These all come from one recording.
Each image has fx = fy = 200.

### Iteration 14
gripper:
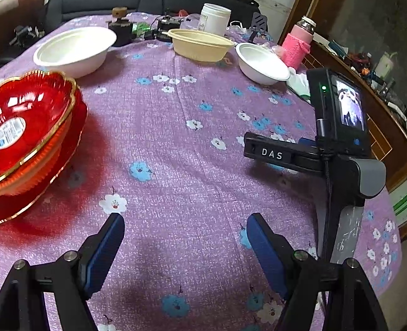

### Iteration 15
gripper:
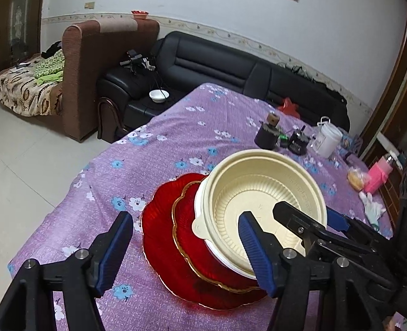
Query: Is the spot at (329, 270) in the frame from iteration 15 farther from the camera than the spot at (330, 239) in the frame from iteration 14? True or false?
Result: False
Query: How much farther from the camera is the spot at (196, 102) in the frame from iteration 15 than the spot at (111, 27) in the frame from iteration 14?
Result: 10.7 inches
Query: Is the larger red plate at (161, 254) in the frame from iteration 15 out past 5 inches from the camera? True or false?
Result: True
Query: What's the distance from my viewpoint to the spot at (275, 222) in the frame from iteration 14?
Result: 7.7 inches
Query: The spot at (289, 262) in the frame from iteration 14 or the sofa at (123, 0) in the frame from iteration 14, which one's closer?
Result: The spot at (289, 262) in the frame from iteration 14
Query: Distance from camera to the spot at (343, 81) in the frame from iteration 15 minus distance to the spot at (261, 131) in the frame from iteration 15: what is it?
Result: 35.1 inches
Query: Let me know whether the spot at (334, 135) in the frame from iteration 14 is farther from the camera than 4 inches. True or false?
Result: True
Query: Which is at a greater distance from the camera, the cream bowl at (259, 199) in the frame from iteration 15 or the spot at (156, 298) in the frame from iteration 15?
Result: The cream bowl at (259, 199) in the frame from iteration 15
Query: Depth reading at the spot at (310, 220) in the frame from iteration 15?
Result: 5.4 inches
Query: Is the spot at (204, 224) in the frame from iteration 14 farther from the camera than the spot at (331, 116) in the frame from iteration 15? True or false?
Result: False
